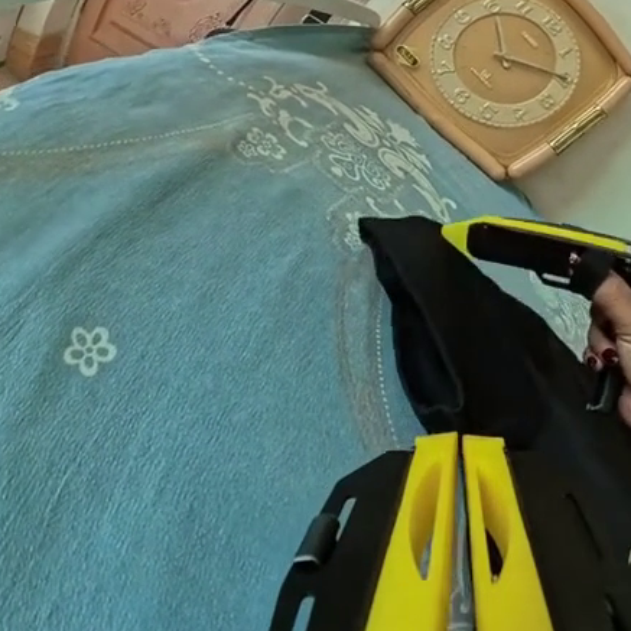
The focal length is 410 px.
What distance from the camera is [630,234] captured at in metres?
0.680

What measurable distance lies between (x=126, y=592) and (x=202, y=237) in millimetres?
182

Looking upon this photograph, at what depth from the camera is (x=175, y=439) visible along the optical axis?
0.524 ft

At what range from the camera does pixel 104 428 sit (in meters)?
0.149

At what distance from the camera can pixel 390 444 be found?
207mm

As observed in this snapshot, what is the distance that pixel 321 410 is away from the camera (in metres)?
0.202

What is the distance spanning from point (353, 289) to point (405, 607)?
23.2cm

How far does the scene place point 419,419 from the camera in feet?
0.722

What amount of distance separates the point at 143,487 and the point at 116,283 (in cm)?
9.6

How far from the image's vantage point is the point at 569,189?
70.5cm

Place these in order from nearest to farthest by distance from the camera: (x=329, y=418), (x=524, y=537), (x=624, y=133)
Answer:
(x=524, y=537) < (x=329, y=418) < (x=624, y=133)

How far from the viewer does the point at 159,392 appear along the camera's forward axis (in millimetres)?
170

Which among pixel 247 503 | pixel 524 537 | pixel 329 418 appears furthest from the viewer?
pixel 329 418

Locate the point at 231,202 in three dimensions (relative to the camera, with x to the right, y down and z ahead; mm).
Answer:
(-57, -74, 274)

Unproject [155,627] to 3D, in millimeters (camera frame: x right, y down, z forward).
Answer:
(-63, 94, 108)

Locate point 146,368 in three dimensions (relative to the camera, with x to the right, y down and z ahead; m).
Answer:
(-0.073, 0.018, 0.175)

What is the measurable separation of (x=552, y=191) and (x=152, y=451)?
830mm

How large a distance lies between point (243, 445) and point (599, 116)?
0.754 m

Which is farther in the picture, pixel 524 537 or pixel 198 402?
pixel 198 402

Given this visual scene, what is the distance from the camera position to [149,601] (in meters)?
0.114

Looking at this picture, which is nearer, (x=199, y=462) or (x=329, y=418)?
(x=199, y=462)

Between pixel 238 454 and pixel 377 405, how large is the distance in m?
0.088

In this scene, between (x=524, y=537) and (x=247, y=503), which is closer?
(x=524, y=537)
